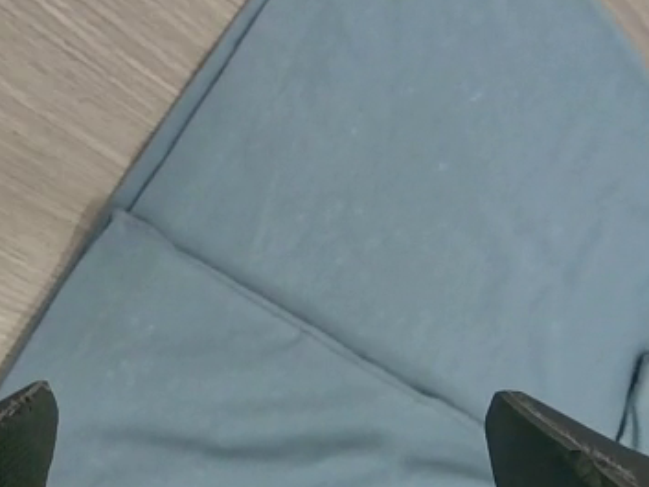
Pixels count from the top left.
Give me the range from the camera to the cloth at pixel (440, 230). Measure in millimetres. ~375 millimetres
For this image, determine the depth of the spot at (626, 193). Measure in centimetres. ~44.2 centimetres
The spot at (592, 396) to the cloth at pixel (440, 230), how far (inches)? ~6.5 inches
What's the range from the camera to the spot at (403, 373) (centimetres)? ~37.4 centimetres
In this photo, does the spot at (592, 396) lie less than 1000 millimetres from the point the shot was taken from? yes
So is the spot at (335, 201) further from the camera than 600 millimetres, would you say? no
